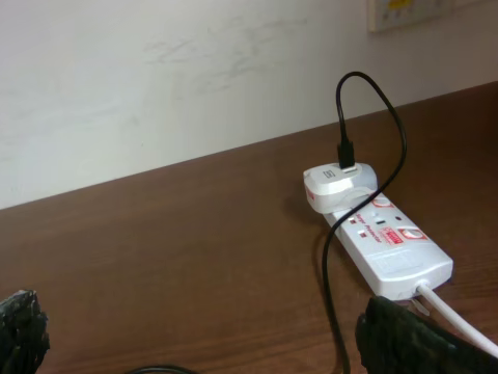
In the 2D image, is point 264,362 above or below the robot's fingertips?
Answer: In the 2D image, point 264,362 is below the robot's fingertips.
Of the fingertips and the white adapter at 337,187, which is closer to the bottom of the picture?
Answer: The fingertips are closer to the bottom edge than the white adapter at 337,187.
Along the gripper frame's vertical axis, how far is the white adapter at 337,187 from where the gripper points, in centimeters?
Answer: Move 7.4 centimeters down.
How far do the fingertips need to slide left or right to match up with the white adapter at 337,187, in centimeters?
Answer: For the white adapter at 337,187: 13.5 centimeters right.
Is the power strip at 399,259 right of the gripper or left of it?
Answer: right
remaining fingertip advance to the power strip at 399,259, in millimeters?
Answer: 158 millimeters more.
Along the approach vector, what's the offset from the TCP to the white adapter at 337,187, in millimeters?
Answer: Estimated 243 millimeters.
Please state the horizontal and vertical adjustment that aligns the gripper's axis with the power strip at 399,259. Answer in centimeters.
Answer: Move 16.2 centimeters right and 10.1 centimeters down.
